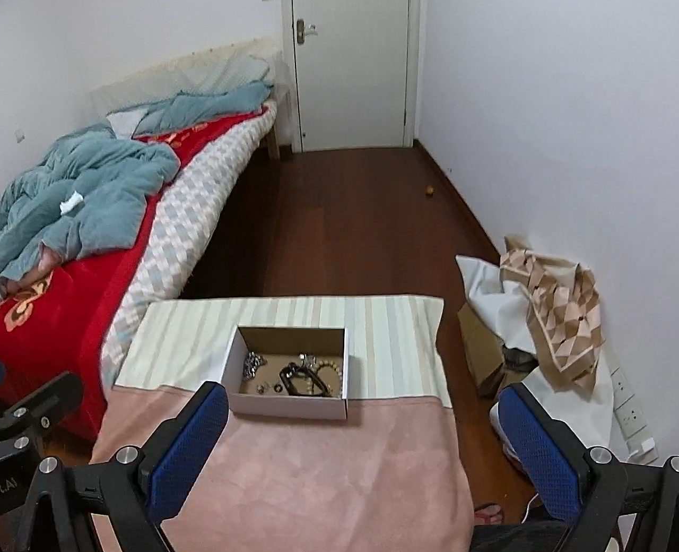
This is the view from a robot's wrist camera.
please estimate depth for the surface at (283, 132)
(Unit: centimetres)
231.4 cm.
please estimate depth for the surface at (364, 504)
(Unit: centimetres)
35.1 cm.
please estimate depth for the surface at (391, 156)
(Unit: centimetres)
229.1 cm.
